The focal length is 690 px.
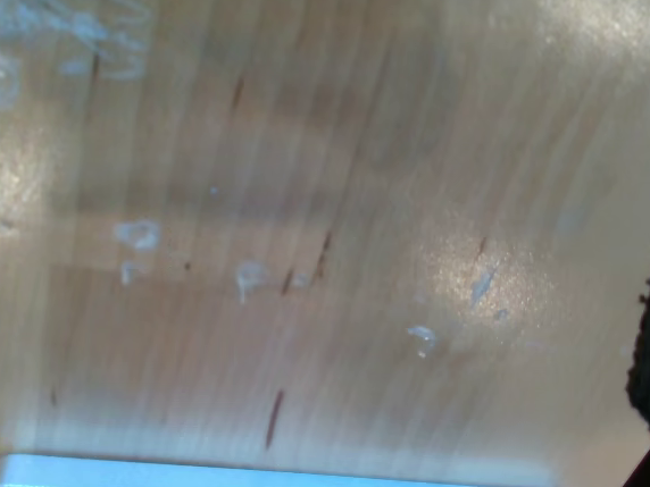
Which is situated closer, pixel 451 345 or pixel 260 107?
pixel 260 107

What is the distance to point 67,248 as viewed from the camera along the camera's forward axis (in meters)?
0.119

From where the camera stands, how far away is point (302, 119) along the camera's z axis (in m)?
0.112

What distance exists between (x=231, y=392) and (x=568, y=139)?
3.15 inches

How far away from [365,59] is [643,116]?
0.164ft

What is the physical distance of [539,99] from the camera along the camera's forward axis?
0.378ft

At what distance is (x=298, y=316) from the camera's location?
5.21 inches

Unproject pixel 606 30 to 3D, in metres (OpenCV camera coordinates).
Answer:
(0.045, -0.034, 0.111)

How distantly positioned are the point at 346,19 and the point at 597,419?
4.24 inches

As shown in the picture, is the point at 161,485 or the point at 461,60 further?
the point at 161,485

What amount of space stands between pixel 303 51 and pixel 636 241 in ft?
0.243

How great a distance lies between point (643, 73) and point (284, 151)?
6.1cm

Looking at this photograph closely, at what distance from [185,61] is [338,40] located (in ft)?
0.076

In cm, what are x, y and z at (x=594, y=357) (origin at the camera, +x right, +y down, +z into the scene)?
(5.7, 2.4, 14.7)

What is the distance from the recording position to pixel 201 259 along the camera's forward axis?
0.123 metres

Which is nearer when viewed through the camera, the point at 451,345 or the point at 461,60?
the point at 461,60

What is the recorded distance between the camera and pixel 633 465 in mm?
167

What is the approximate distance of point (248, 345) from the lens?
13.4 centimetres

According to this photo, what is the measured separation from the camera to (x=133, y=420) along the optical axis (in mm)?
140

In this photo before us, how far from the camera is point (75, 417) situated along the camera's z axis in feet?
0.453

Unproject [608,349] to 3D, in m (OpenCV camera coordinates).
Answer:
(0.060, 0.022, 0.147)
